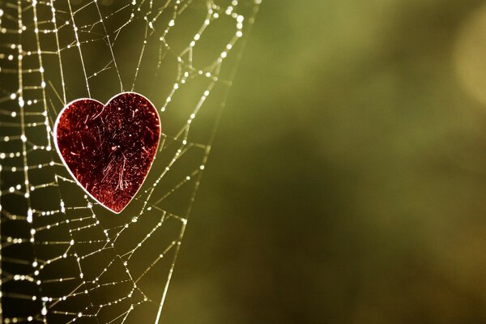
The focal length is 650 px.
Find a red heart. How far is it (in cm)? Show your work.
Location: (108, 146)
Opposite edges: (110, 99), (111, 210)
Apparent size = √((111 - 110)² + (210 - 99)²) = 111 px
Physical size ≈ 2.0 cm
Distance from the camera = focal length · physical size / apparent size = 650 · 2.0 / 111 = 11.7 cm
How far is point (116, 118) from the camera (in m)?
0.12
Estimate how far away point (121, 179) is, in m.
0.12
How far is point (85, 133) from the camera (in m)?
0.11
